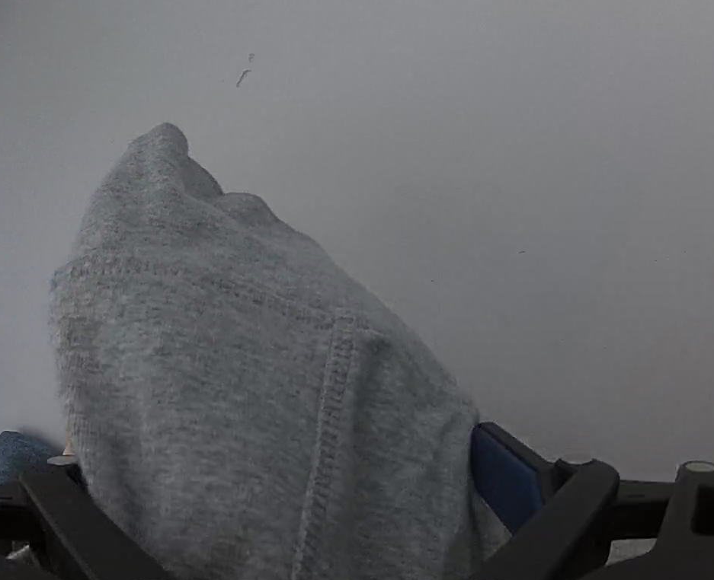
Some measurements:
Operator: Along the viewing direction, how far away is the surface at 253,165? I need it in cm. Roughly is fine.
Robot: About 28cm.
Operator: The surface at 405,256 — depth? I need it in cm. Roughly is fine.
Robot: About 28cm.
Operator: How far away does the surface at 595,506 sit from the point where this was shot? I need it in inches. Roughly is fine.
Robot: About 3in.
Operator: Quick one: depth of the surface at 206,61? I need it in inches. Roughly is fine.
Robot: About 10in.
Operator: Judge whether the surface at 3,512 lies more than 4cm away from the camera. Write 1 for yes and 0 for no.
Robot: 1
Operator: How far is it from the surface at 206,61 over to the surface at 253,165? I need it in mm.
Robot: About 59mm.
